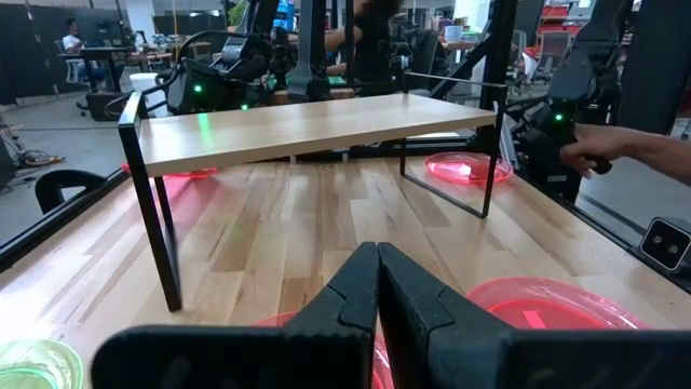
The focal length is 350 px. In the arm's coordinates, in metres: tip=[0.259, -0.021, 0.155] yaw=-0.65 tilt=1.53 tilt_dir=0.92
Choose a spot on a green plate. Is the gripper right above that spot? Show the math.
Green plate: pixel (39, 362)
Going straight down, the gripper lands: below the image
Offset right in the image ≈ -0.268 m
Offset up in the image ≈ 0.116 m
Image right, in the arm's axes = (cos(yaw), sin(yaw)) = (cos(-0.65), sin(-0.65)) = (0.796, -0.605)
Image up, in the arm's axes = (-sin(yaw), cos(yaw)) = (0.605, 0.796)
Move = offset right · image right + offset up · image up = -0.268 · (0.796, -0.605) + 0.116 · (0.605, 0.796) = (-0.143, 0.254) m
New position = tip + move = (0.259, -0.021) + (-0.143, 0.254) = (0.116, 0.233) m
Distance to move = √((-0.143)² + 0.254²) = 0.291 m
Lined up (within 0.02 m)? 0.291 ≥ 0.02, so no
